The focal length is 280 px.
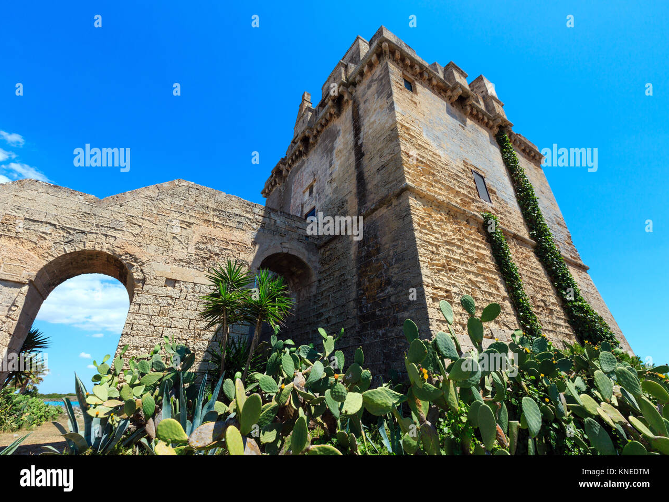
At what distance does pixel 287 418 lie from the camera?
2966 millimetres

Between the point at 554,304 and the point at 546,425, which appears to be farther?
the point at 554,304

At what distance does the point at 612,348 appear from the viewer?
24.0 feet

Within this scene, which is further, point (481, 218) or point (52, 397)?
point (52, 397)

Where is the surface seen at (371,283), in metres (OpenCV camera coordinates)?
(0.84, 0.73, 6.28)

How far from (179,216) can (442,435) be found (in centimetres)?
699

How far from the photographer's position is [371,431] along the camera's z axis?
12.9 ft

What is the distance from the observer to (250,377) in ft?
16.2

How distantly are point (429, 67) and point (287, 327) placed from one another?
367 inches

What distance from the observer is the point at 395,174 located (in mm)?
6608

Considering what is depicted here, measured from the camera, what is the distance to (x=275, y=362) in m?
3.71

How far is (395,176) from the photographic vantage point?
6.60 metres

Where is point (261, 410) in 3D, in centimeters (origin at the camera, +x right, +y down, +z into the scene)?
(-62, 136, 236)

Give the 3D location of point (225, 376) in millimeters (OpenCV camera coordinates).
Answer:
(-2107, 2424, 5366)

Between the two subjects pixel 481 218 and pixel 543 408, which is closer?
pixel 543 408

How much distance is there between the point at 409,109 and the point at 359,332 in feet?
20.3

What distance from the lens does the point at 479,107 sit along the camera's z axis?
10314mm

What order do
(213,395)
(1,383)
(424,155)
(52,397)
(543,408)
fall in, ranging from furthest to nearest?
(52,397) > (424,155) > (1,383) > (213,395) > (543,408)

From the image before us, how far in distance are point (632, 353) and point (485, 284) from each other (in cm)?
681

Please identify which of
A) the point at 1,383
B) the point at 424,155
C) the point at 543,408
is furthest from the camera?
the point at 424,155

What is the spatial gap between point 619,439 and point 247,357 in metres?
5.48

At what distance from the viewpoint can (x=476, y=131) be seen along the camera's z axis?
10104 millimetres

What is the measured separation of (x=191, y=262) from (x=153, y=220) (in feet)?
4.28
